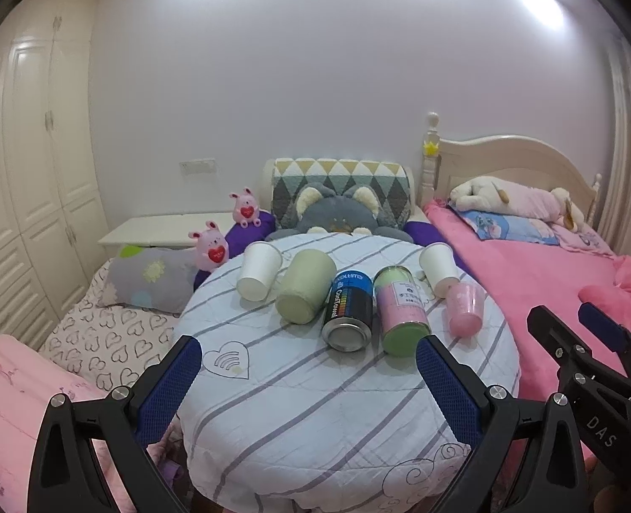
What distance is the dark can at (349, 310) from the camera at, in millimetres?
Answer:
Around 310 millimetres.
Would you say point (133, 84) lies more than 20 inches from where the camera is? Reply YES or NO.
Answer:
YES.
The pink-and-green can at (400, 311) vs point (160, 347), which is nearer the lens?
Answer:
The pink-and-green can at (400, 311).
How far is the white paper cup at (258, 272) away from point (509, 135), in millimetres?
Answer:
Around 1556 millimetres.
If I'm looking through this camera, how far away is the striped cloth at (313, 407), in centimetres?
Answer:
Around 24.8 centimetres.
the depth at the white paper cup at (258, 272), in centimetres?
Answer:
Around 39.8 centimetres.
